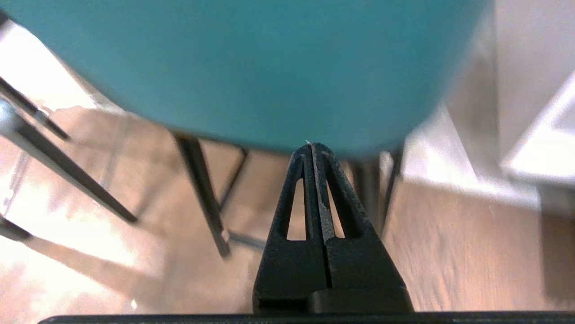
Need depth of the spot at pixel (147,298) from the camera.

Maybe 76.1 centimetres.

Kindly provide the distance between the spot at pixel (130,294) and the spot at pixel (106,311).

~7.0 centimetres

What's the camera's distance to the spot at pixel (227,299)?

That's 72.8 centimetres.

